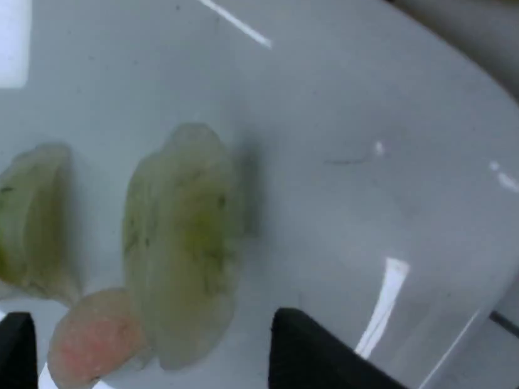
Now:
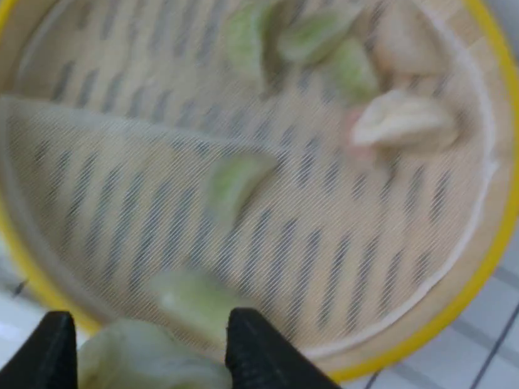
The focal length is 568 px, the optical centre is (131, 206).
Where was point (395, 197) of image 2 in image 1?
out of view
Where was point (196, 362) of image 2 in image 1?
moved
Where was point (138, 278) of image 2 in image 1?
out of view
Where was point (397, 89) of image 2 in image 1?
out of view
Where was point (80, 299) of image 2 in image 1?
out of view
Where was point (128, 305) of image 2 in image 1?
out of view
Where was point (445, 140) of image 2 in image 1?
out of view
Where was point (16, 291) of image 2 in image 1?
out of view
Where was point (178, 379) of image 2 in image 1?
moved
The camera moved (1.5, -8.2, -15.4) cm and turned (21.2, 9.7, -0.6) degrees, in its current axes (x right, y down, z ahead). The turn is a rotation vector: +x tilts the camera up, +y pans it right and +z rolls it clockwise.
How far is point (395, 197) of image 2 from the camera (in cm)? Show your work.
In image 1: out of view, so can't triangulate
Estimated depth ~ 29.6 cm
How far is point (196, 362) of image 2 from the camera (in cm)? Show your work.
In image 1: it moved, so can't triangulate
Estimated depth ~ 10.8 cm
